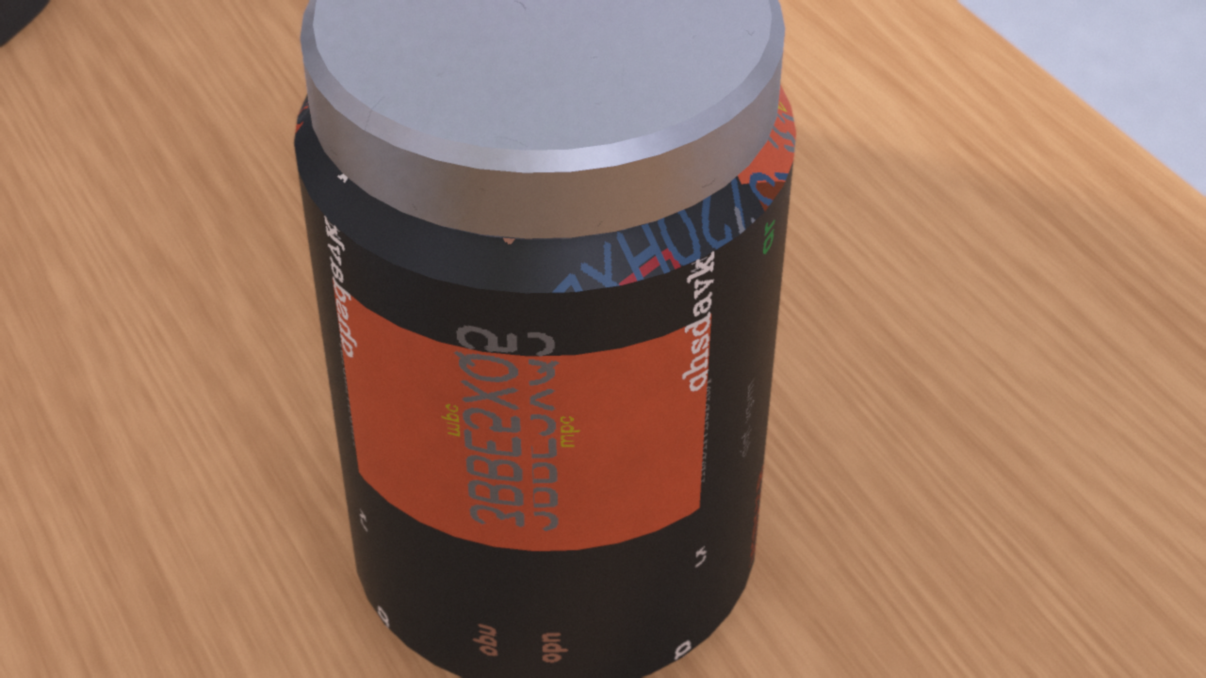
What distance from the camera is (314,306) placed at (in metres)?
0.378

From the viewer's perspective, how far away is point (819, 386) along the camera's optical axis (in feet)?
1.185

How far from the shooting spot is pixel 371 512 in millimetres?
289

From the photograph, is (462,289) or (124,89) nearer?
(462,289)

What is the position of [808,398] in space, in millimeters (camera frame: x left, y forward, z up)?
(-41, 359, -12)

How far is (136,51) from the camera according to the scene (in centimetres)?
44.4

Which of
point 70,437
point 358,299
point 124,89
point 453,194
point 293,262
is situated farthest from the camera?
point 124,89

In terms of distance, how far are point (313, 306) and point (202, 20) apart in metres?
0.114

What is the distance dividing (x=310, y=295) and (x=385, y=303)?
0.447 ft

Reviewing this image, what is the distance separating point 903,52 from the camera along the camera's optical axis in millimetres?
445

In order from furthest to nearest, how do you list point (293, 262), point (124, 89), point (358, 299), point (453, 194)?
point (124, 89)
point (293, 262)
point (358, 299)
point (453, 194)

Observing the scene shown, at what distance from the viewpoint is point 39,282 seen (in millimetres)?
383

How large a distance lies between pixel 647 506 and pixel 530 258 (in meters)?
0.053

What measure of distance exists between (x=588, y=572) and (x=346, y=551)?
68 millimetres

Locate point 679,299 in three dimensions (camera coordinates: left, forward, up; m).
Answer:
(-0.011, 0.245, 0.005)

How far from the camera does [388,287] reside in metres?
0.245

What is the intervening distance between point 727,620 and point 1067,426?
0.277ft

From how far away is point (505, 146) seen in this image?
22.7 cm

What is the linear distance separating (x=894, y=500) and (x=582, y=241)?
4.93 inches

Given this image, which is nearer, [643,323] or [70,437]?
[643,323]

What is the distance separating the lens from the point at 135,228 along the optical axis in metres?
0.396

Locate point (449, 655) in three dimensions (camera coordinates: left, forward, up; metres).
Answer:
(0.026, 0.300, -0.053)
